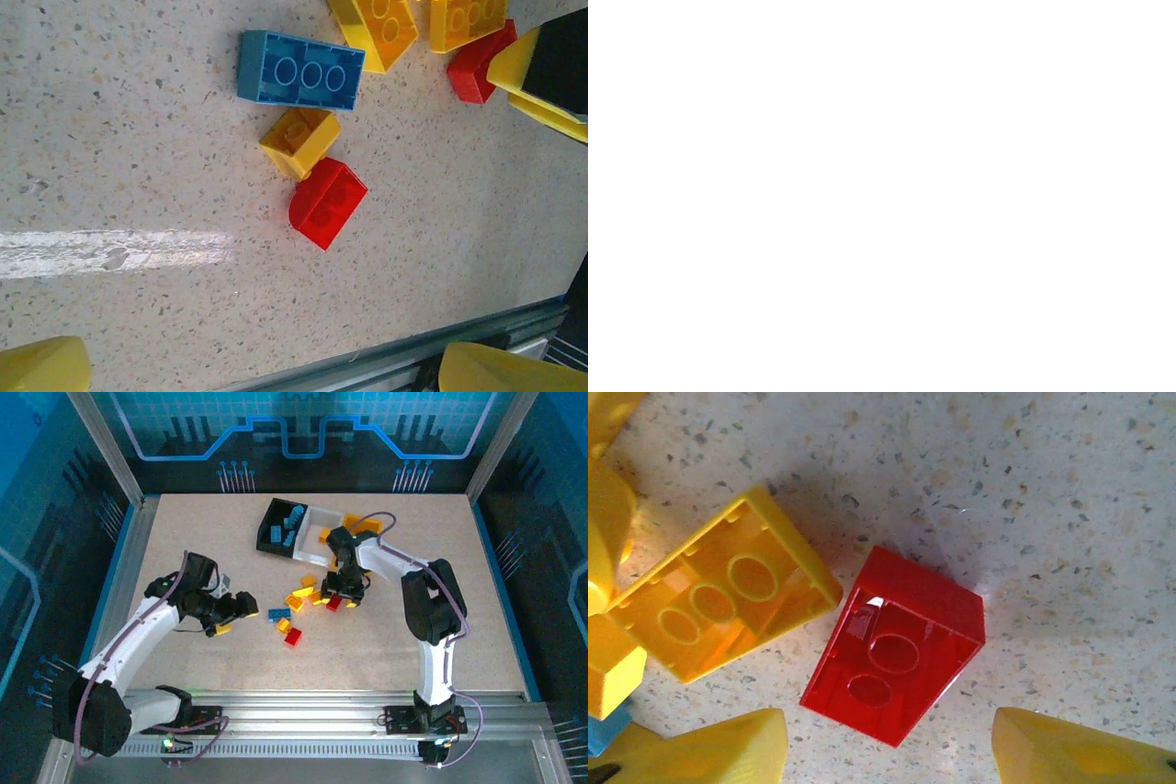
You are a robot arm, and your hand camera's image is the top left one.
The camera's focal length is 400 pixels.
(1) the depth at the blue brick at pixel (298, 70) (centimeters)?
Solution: 19.5 centimeters
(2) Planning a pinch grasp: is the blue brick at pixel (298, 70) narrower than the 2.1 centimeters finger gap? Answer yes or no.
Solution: No
